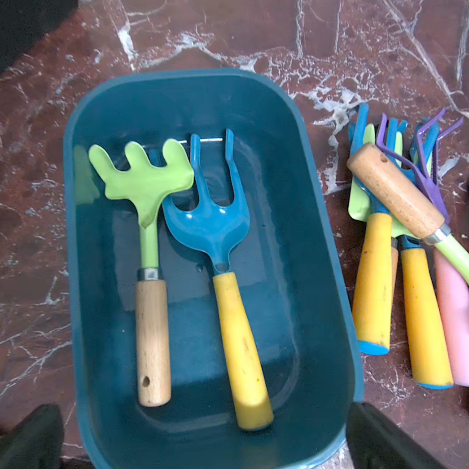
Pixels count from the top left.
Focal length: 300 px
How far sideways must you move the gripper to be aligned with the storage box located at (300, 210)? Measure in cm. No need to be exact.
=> Should be 7 centimetres to the right.
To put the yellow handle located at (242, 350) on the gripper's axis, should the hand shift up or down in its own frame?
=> In the end effector's frame, the vertical direction toward the yellow handle located at (242, 350) is down.
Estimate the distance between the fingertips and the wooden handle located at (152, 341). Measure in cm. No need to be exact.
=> Around 12 centimetres to the wooden handle located at (152, 341).
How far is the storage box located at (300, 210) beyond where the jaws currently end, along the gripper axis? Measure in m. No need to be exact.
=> The storage box located at (300, 210) is 0.15 metres ahead.
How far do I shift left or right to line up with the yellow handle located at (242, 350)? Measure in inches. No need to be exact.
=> Probably 1 inch to the right.
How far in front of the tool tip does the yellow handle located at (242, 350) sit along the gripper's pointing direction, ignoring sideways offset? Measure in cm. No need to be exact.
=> Something like 9 centimetres.
